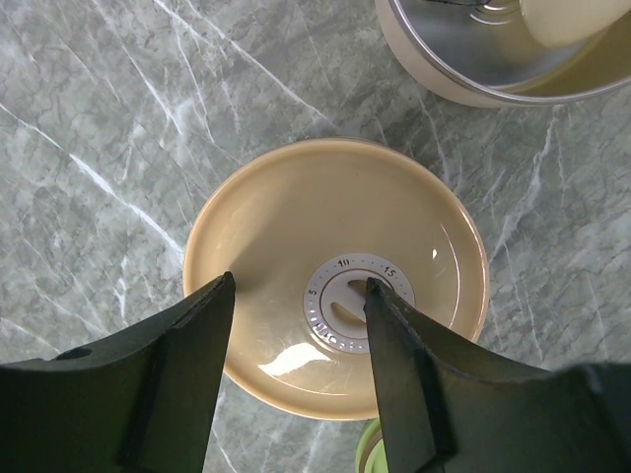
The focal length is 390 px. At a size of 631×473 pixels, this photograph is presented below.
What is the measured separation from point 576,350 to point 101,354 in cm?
24.3

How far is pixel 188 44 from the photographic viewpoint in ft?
0.64

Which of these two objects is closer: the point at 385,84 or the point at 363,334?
the point at 363,334

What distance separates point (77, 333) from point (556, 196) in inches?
11.80

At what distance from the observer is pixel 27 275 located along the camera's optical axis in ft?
0.81

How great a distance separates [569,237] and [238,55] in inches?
7.71

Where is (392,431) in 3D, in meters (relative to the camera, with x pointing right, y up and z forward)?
(0.020, -0.049, 0.097)

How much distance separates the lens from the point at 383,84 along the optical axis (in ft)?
0.62

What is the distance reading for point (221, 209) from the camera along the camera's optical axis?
0.14 meters

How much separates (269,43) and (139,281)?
0.16 meters

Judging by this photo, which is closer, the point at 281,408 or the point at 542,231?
the point at 281,408

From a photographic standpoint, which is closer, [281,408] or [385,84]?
[281,408]

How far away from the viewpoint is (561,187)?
0.19m

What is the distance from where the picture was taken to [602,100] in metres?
0.18

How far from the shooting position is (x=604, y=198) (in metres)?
0.19

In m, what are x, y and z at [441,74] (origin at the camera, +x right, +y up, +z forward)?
(0.048, 0.063, 0.146)

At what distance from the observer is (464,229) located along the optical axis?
0.444 ft

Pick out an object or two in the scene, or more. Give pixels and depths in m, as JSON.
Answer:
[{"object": "cream lidded tin", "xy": [295, 196], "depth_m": 0.139}]
